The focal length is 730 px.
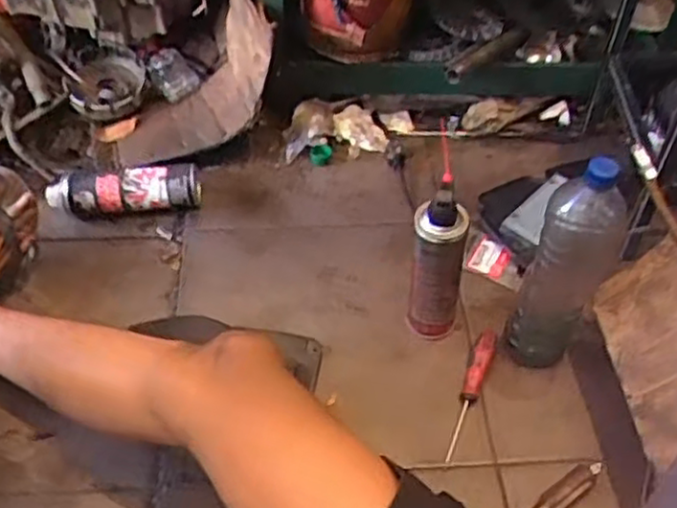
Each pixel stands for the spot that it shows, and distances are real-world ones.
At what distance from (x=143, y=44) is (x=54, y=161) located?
26.4cm

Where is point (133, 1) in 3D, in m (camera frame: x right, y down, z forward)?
(-0.339, -0.417, 1.212)

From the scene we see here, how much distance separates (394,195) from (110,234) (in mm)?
447

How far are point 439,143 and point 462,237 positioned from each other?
1.374 feet

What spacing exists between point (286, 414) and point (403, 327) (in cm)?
40.3

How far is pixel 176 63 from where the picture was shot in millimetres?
1297

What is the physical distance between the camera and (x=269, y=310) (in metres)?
0.988

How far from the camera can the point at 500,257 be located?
105.9cm

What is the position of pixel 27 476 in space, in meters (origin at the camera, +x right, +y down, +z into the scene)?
(-0.360, 0.258, 0.845)

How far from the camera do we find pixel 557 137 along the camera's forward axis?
123.7 centimetres

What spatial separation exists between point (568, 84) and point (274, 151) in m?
0.510

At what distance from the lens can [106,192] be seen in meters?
1.105

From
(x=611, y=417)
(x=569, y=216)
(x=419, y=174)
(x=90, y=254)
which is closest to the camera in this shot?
(x=569, y=216)

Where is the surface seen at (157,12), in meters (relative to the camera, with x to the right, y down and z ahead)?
(-0.303, -0.404, 1.229)

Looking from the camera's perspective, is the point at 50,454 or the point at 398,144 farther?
the point at 398,144

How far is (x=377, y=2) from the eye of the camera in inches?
43.96

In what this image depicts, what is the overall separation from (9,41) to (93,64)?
139 millimetres

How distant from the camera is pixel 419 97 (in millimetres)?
1254

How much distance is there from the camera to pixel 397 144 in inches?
48.57

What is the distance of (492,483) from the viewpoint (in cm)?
85.4

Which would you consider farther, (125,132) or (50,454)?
(125,132)

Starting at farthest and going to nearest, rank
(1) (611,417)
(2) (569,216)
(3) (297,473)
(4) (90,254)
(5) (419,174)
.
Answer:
1. (5) (419,174)
2. (4) (90,254)
3. (1) (611,417)
4. (2) (569,216)
5. (3) (297,473)

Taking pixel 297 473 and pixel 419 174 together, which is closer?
pixel 297 473
